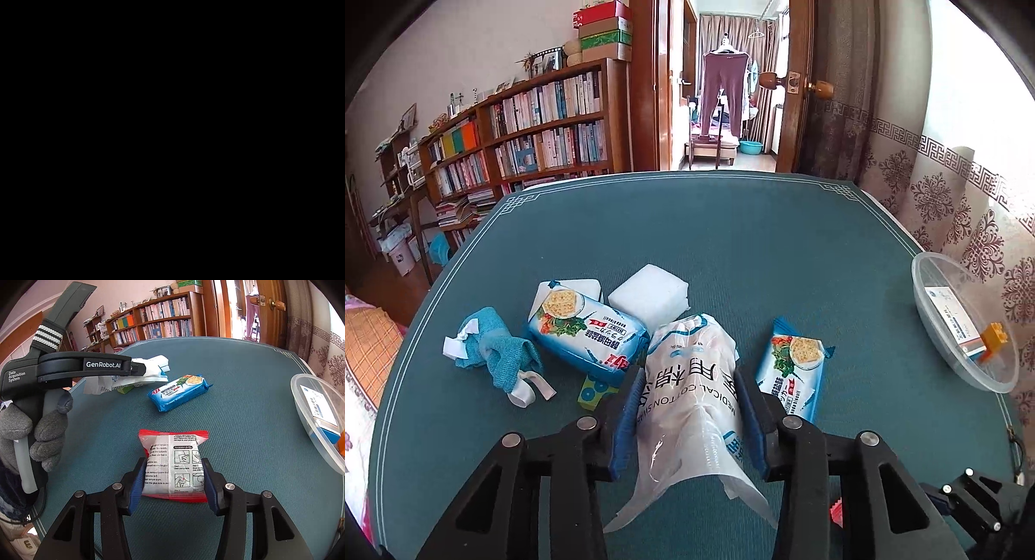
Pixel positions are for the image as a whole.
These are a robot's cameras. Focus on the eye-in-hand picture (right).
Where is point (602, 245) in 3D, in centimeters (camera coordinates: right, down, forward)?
(-10.7, -6.9, 29.9)

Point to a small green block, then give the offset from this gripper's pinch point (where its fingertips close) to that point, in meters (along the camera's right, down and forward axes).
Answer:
[593,390], offset (-0.066, 0.024, 0.033)

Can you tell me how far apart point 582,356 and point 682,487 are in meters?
0.10

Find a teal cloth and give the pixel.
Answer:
[496,350]

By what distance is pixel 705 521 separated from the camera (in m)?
0.12

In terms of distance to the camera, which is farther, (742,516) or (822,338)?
(822,338)

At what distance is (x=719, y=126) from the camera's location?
7.930 feet

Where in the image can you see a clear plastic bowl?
(949, 357)

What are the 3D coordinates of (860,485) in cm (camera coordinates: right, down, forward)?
(4.6, 5.0, 4.9)

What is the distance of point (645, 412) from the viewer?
0.10 meters

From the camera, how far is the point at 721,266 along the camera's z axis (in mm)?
274

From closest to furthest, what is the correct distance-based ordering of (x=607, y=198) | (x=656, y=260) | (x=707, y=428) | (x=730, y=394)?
(x=707, y=428) → (x=730, y=394) → (x=656, y=260) → (x=607, y=198)

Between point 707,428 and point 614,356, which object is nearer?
point 707,428

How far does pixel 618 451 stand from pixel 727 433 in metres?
0.04

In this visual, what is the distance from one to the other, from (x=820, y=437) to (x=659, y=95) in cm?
145.4

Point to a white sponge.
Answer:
(649,297)

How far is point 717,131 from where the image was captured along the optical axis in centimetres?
252.3

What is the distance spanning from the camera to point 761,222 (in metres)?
0.34

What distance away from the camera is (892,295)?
25.0cm

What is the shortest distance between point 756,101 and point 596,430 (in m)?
4.59

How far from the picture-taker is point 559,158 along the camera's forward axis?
1085 mm
